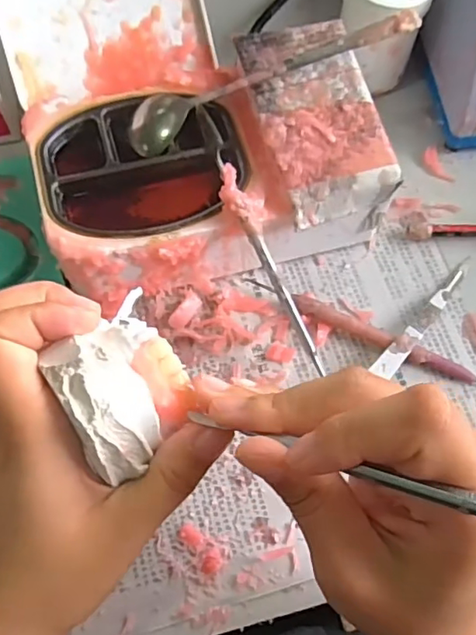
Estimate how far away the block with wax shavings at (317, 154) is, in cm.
33.8
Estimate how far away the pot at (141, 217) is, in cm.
32.9
